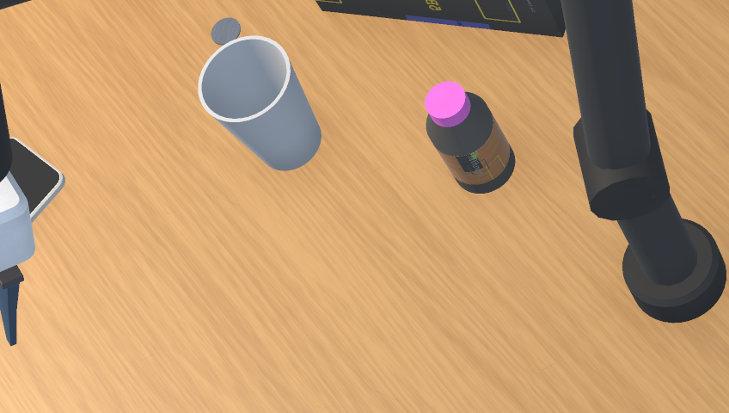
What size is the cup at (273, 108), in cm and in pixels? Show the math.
True span ≈ 11.3 cm
Opposite edges: (216, 50), (316, 151)
Span in pixels = sqrt((316 - 216)^2 + (151 - 50)^2) = 142 px
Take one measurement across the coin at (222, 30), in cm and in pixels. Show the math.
True span ≈ 2.4 cm
Opposite edges: (211, 37), (238, 23)
Span in pixels = sqrt((238 - 211)^2 + (37 - 23)^2) = 30 px
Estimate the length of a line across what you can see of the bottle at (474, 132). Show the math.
True span ≈ 4.7 cm
Opposite edges: (439, 153), (495, 120)
Span in pixels = sqrt((495 - 439)^2 + (153 - 120)^2) = 65 px
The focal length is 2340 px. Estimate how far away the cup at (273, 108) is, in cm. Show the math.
Depth = focal length * true span / span in pixels = 2340 * 11.3 / 142 = 186.2 cm
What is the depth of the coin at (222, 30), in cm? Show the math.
Depth = focal length * true span / span in pixels = 2340 * 2.4 / 30 = 187.2 cm
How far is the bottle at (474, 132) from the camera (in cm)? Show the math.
Depth = focal length * true span / span in pixels = 2340 * 4.7 / 65 = 169.2 cm
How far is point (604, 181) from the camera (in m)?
1.468
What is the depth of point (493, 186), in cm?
172.7
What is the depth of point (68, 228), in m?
1.842
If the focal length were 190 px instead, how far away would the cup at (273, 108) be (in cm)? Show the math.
Depth = focal length * true span / span in pixels = 190 * 11.3 / 142 = 15.1 cm
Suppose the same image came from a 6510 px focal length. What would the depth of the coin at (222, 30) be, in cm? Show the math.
Depth = focal length * true span / span in pixels = 6510 * 2.4 / 30 = 520.8 cm
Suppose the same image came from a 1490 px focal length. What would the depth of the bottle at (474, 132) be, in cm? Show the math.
Depth = focal length * true span / span in pixels = 1490 * 4.7 / 65 = 107.7 cm
